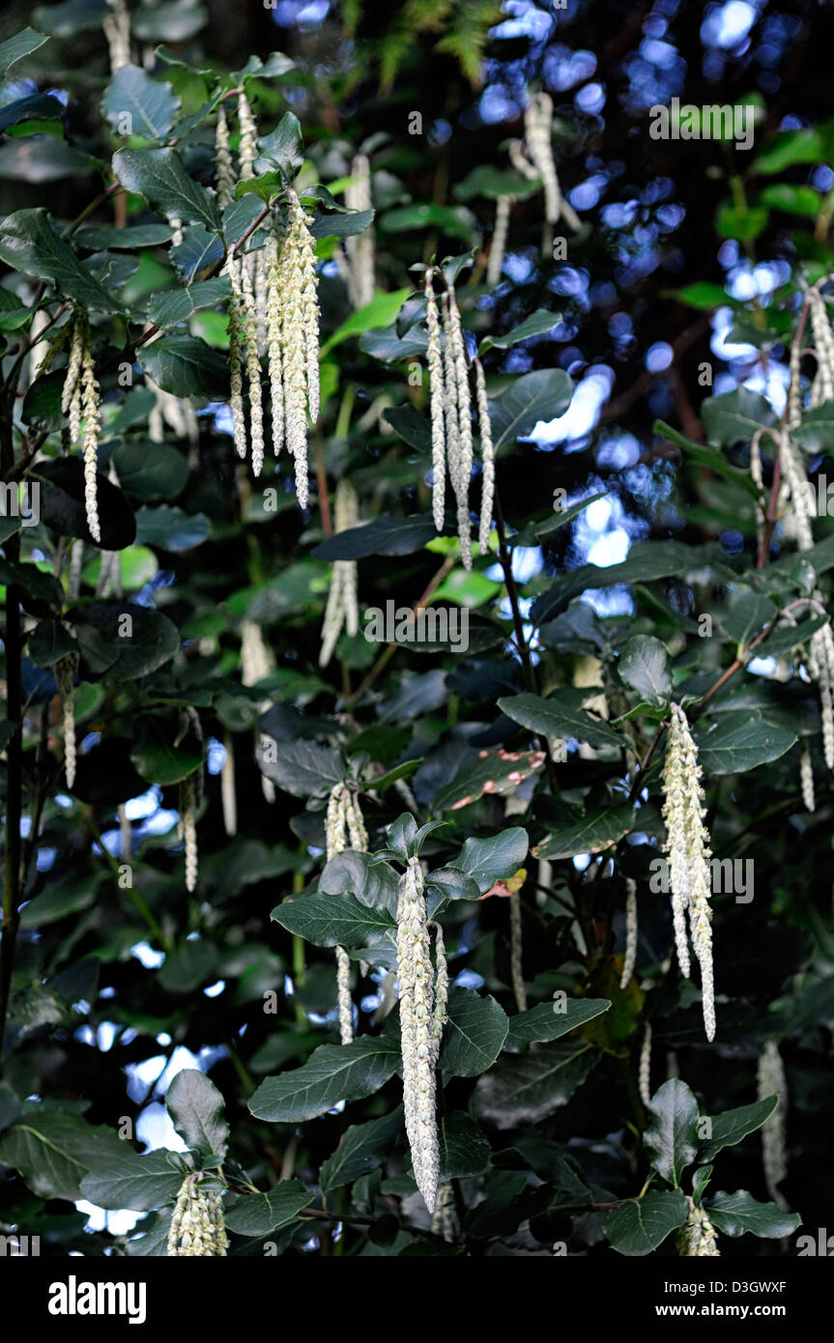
The direct distance between the pale flower tassel at (417, 1030) and the green leaf at (327, 1080) works out to 10 cm.
Of the green leaf at (327, 1080) and the pale flower tassel at (417, 1030), the bigger one in real life is the pale flower tassel.
